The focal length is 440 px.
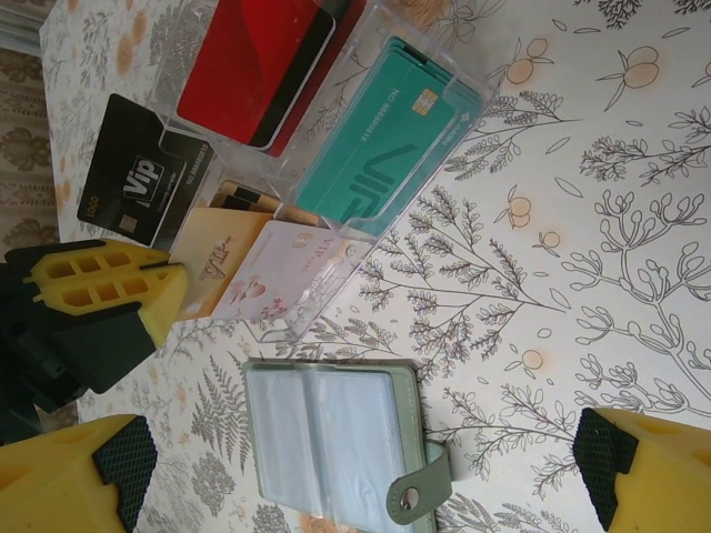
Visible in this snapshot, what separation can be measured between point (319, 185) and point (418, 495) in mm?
154

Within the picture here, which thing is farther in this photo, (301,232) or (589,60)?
(301,232)

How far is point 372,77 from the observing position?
17.8 centimetres

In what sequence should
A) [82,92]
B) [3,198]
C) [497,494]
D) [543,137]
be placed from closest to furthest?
[543,137] < [497,494] < [82,92] < [3,198]

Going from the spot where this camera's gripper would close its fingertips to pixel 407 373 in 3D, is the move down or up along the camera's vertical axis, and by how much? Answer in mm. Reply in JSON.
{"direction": "down", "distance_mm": 23}

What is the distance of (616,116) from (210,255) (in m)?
0.20

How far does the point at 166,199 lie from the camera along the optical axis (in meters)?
0.23

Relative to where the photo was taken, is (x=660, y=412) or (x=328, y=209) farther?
(x=328, y=209)

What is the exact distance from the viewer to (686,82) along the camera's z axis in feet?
0.51

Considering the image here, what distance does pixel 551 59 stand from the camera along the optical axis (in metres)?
0.18

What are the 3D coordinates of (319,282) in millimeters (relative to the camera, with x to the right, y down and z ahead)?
(-26, 11, 282)

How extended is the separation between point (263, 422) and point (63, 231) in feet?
1.62

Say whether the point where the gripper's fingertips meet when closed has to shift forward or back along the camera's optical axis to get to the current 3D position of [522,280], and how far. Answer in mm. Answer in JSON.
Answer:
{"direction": "forward", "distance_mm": 104}

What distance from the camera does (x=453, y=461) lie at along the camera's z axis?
0.23 metres

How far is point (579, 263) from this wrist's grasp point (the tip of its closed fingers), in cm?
13.2

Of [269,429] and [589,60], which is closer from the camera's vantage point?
[589,60]

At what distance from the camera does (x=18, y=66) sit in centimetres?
66.7

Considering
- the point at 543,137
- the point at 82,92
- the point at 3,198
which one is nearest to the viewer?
the point at 543,137

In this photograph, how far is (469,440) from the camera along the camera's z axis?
0.720 ft

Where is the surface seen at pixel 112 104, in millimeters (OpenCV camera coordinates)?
(-119, -78, 207)

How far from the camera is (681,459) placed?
0.221 feet

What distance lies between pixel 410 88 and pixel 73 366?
18.7cm

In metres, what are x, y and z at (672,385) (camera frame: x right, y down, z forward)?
(0.119, 0.045, 0.162)

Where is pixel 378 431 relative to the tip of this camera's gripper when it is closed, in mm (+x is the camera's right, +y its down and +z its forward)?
(10, 59, 153)

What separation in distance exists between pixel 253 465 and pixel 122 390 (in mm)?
255

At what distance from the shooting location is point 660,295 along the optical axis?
163 millimetres
